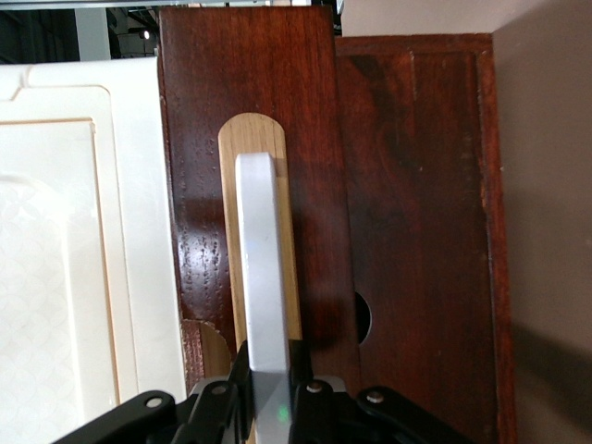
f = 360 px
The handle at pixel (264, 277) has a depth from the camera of thirteen centimetres.
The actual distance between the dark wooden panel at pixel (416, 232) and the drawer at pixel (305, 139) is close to ten centimetres.
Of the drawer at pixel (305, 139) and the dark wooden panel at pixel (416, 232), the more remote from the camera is the dark wooden panel.
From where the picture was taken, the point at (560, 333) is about nineteen centimetres away.
